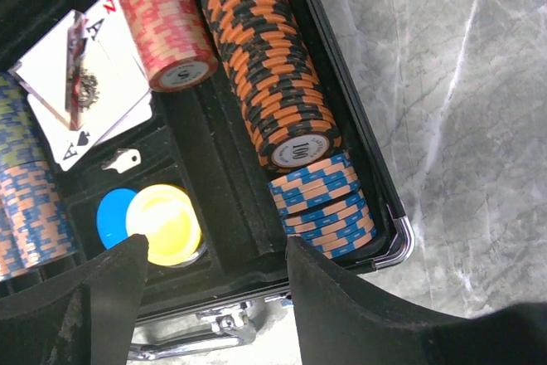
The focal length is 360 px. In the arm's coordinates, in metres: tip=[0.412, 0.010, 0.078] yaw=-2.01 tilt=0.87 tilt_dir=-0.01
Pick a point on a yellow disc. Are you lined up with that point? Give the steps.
Yellow disc: at (160, 217)
Spot straight below the gripper: (267, 220)
Gap right in the picture ≈ -0.063 m
Gap up in the picture ≈ -0.001 m
Picture right, in the arm's axes = (cos(yaw), sin(yaw)) = (cos(-2.01), sin(-2.01)) = (-0.425, -0.905)
Picture up, in the arm's axes = (-sin(yaw), cos(yaw)) = (0.905, -0.425)
Move = gap right × picture right + gap up × picture up = -0.063 × (-0.425, -0.905) + (-0.001) × (0.905, -0.425) = (0.026, 0.057) m
Target = tip + move = (0.412, 0.010) + (0.026, 0.057) = (0.438, 0.067) m
Distance to move = √(0.026² + 0.057²) = 0.063 m
Lined up (within 0.02 m)? 0.063 ≥ 0.02, so no
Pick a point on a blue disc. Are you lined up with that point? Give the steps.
Blue disc: at (116, 201)
Spot straight below the gripper: (267, 220)
Gap right in the picture ≈ -0.105 m
Gap up in the picture ≈ 0.006 m
Picture right, in the arm's axes = (cos(yaw), sin(yaw)) = (cos(-2.01), sin(-2.01)) = (-0.425, -0.905)
Picture up, in the arm's axes = (-sin(yaw), cos(yaw)) = (0.905, -0.425)
Move = gap right × picture right + gap up × picture up = -0.105 × (-0.425, -0.905) + 0.006 × (0.905, -0.425) = (0.050, 0.092) m
Target = tip + move = (0.412, 0.010) + (0.050, 0.092) = (0.462, 0.102) m
Distance to move = √(0.050² + 0.092²) = 0.105 m
Lined up (within 0.02 m)? 0.105 ≥ 0.02, so no
